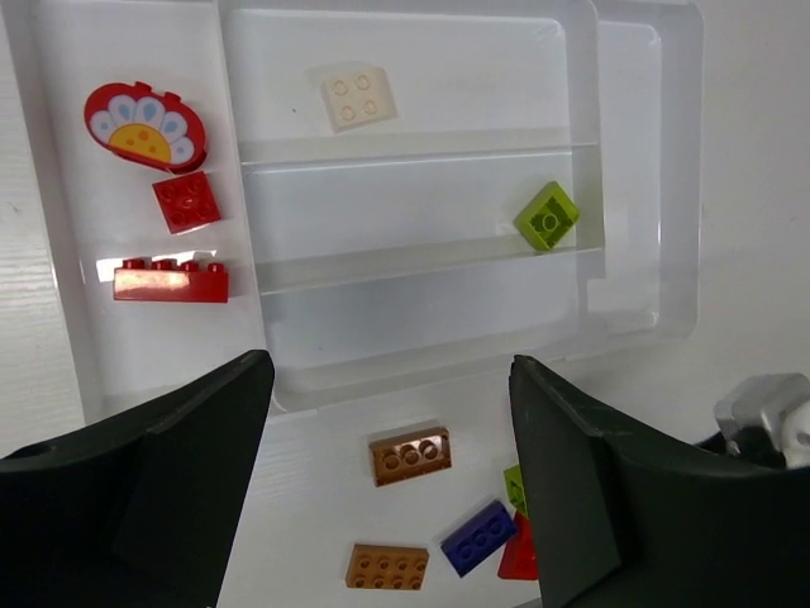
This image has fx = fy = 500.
- To grab the brown brick @ (420,452) from the side while staying clear of the green brick @ (549,215), approach from its left or right side, camera's view?
- left
- In image pixel coordinates, with x growing rightward, does the green brick @ (549,215) have a larger x value than the brown brick @ (420,452)?
- yes
